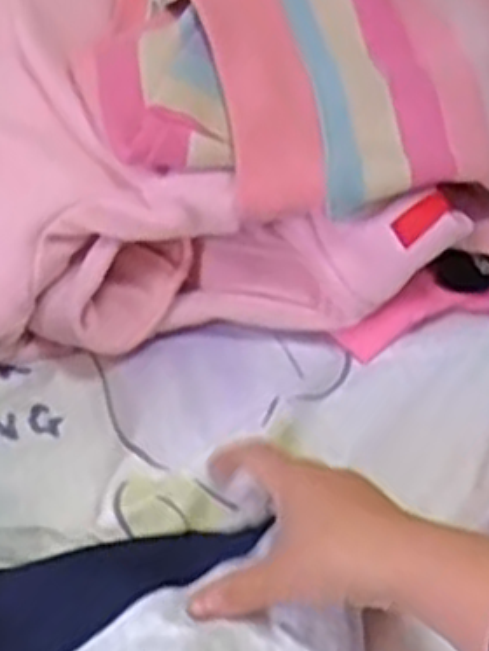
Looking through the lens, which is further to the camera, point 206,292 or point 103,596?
point 206,292

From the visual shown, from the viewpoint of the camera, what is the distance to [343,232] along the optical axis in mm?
616

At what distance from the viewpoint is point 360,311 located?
2.100 ft

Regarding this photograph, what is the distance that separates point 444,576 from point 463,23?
34.0cm

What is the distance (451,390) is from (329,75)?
186mm

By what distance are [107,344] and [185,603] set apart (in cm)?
16.7

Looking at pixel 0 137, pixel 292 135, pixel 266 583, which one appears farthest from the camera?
pixel 0 137

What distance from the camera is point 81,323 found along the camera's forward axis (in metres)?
0.634

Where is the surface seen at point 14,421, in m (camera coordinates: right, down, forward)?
(-0.131, 0.055, 0.650)

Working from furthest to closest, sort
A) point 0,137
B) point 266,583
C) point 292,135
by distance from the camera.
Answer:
point 0,137
point 292,135
point 266,583

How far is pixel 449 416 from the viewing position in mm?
634

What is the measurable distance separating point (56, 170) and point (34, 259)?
58 mm

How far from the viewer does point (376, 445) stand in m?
0.623

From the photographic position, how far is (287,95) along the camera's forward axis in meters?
0.628

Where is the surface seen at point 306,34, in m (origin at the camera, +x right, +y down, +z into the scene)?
(0.035, -0.163, 0.655)

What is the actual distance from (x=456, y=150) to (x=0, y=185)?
0.259 metres

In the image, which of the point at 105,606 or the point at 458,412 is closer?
the point at 105,606

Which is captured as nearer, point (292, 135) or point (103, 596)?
point (103, 596)

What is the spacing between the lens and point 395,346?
0.654 m

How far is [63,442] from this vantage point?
63.7 cm

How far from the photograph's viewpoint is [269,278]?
664mm

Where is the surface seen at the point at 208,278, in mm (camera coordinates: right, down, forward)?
(-21, -27, 667)

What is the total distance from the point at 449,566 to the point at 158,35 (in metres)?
0.363
